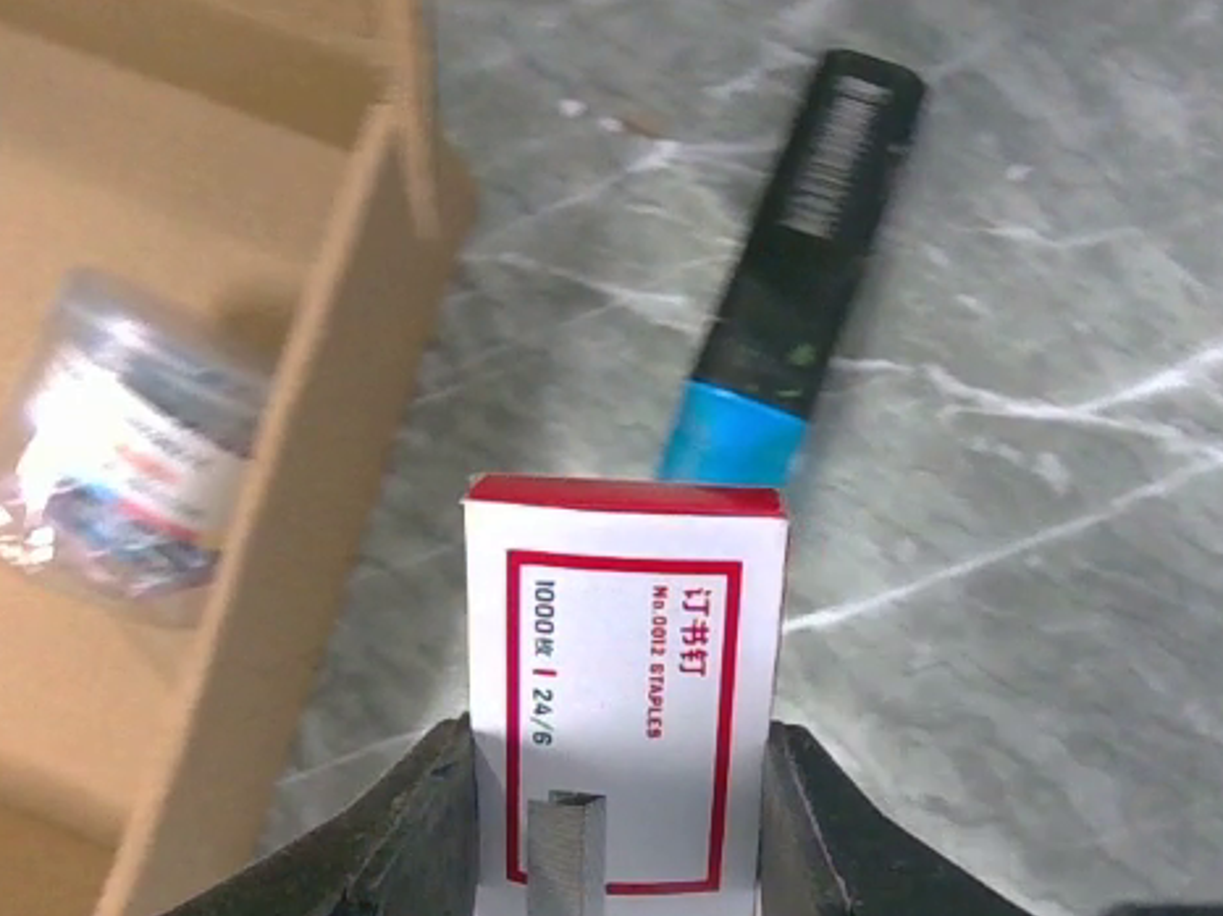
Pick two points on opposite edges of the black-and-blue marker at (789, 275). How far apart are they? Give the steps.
True span: about 2.4 cm
Opposite edges: (741, 258), (853, 298)
Apparent span = sqrt((853 - 741)^2 + (298 - 258)^2) = 119 px
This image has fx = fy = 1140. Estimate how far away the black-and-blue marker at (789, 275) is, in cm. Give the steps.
Distance = focal length * true span / apparent span = 1140 * 2.4 / 119 = 23.0 cm
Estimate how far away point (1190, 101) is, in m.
0.23
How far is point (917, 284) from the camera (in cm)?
24.0
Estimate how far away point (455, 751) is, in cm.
13.1
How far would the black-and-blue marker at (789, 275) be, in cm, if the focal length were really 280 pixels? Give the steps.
Distance = focal length * true span / apparent span = 280 * 2.4 / 119 = 5.6 cm
